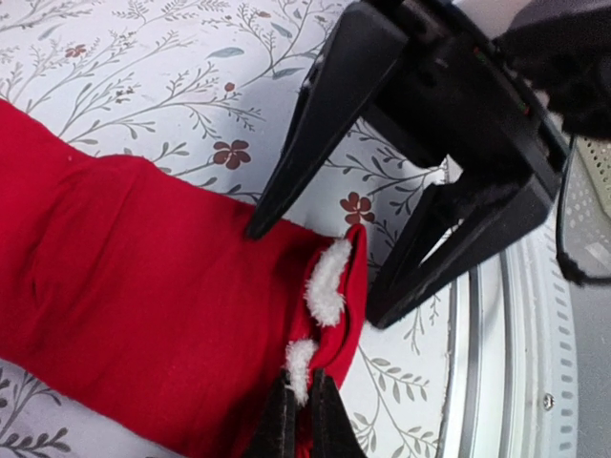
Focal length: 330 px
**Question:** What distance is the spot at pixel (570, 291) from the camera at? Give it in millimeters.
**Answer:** 185 millimeters

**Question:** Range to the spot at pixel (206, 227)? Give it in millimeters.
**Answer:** 111 millimeters

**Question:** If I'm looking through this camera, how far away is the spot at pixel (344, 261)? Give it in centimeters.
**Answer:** 10.4 centimeters

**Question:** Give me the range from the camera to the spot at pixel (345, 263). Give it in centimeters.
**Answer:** 10.4 centimeters

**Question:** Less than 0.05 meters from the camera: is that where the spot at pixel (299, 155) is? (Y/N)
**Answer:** N

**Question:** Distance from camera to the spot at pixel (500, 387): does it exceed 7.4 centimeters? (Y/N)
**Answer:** Y

